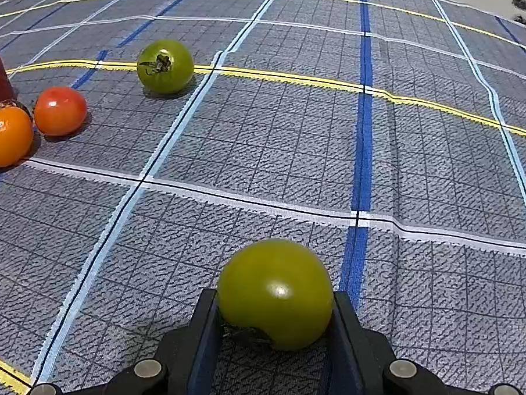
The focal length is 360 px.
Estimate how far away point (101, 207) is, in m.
0.158
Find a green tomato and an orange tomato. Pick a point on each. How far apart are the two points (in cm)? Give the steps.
Green tomato: at (274, 286), depth ≈ 10.0 cm
Orange tomato: at (6, 134), depth ≈ 15.9 cm
Difference in the image plane ≈ 16.6 cm
Depth difference = 15.9 − 10.0 = 5.9 cm
Total distance = √(difference in the image plane² + depth difference²) = √(16.6² + 5.9²) = 17.6 cm
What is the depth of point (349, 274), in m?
0.138
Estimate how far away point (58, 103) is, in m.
0.176
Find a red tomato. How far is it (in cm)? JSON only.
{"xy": [60, 110], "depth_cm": 17.6}
